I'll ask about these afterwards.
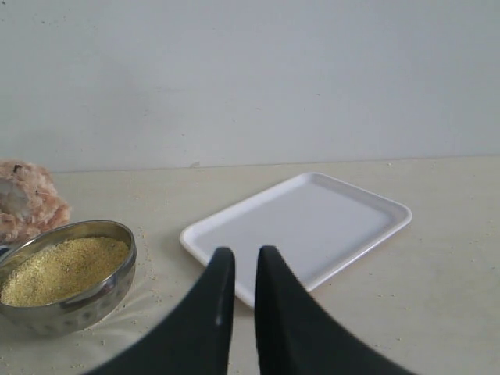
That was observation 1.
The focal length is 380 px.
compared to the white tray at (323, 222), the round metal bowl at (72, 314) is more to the left in this shot.
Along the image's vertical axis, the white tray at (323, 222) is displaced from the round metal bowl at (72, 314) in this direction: up.
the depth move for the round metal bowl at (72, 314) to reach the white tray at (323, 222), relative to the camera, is farther
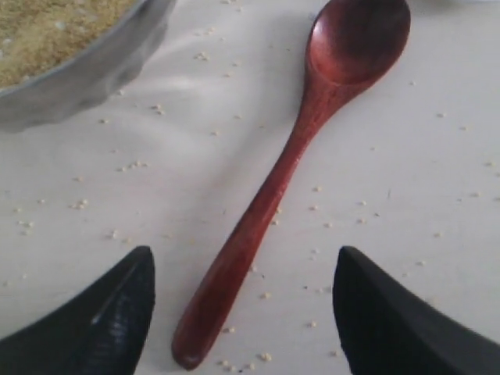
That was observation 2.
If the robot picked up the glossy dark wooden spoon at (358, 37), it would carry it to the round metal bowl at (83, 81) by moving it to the left in the frame.
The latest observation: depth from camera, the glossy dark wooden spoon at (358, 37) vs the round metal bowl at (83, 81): farther
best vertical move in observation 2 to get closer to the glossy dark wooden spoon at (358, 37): up
